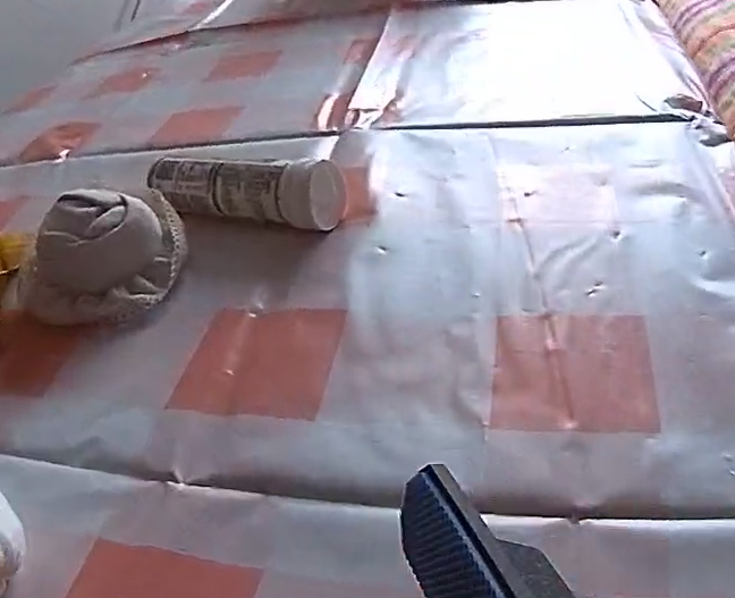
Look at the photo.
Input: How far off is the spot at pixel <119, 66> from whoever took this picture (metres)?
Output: 0.597 m
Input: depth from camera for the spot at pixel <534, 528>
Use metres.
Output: 0.185 m
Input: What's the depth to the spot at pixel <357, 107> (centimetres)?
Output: 42.1 cm
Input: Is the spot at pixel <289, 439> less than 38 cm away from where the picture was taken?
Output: yes
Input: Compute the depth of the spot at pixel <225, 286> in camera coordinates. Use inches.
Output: 11.5 in
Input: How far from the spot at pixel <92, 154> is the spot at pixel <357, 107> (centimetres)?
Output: 18.1 cm
